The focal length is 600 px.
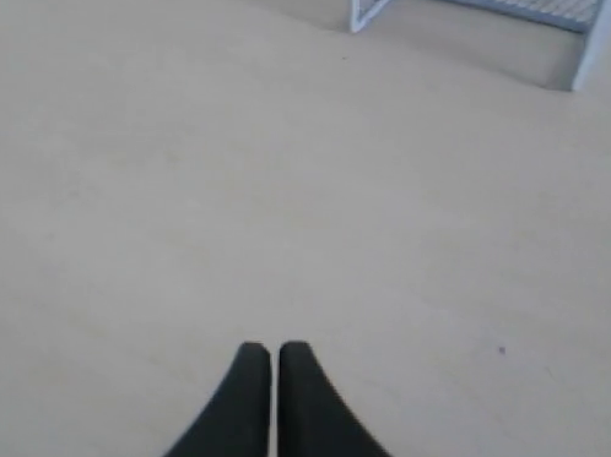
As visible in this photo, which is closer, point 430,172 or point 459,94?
point 430,172

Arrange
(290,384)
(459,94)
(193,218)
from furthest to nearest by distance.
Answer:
(459,94), (193,218), (290,384)

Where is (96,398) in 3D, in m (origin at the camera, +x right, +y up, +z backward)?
(-0.120, -0.098, -0.346)

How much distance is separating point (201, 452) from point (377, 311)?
30.2 centimetres

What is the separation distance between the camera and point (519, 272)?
387mm

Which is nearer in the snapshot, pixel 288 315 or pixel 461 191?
pixel 288 315

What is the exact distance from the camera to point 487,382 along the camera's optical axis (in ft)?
1.112

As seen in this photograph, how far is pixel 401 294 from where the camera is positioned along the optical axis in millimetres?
380

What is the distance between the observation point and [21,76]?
0.573 metres

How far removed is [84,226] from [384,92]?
269mm

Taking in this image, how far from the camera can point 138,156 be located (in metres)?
0.485

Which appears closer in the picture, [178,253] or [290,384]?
[290,384]

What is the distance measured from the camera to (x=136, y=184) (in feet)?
1.518

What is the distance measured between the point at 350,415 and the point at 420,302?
0.294 m

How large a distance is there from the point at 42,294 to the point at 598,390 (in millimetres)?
340

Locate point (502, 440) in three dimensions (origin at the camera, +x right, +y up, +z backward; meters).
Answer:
(0.101, -0.109, -0.318)

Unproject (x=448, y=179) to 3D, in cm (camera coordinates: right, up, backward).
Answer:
(10.4, 3.6, -44.5)

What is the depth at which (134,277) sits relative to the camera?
402mm

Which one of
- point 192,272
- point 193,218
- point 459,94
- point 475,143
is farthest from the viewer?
point 459,94

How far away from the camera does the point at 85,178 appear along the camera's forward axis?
47.1cm

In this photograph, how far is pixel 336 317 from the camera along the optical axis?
0.372m

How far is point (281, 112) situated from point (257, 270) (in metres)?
0.169

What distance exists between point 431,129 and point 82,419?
1.069 ft
